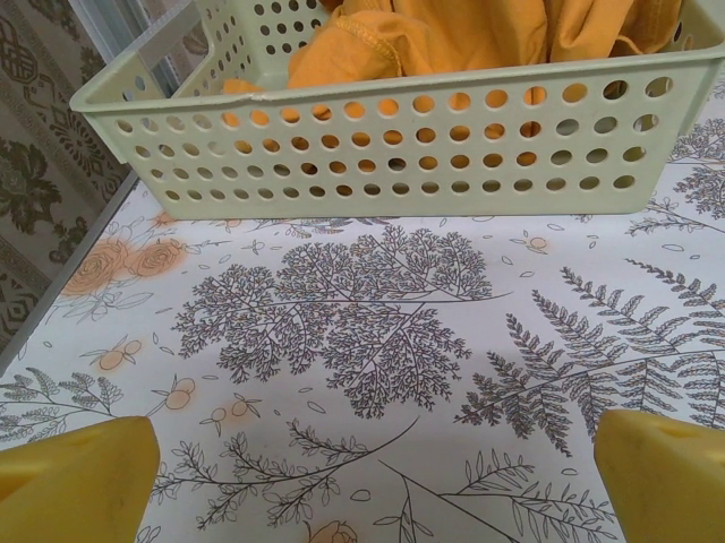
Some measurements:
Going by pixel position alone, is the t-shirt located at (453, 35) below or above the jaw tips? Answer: above
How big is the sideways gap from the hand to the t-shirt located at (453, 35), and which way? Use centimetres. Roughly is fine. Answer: right: 5 centimetres
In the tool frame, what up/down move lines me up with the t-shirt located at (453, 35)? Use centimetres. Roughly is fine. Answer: up: 9 centimetres
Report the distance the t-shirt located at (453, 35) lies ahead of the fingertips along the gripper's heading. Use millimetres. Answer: 235 millimetres
